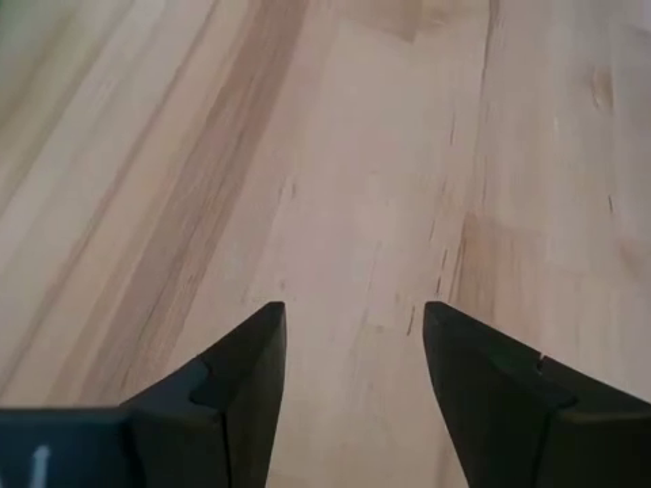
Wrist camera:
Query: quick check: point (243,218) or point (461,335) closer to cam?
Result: point (461,335)
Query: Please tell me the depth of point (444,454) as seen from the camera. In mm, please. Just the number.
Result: 174
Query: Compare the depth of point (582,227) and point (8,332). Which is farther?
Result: point (582,227)
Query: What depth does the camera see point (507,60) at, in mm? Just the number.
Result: 279
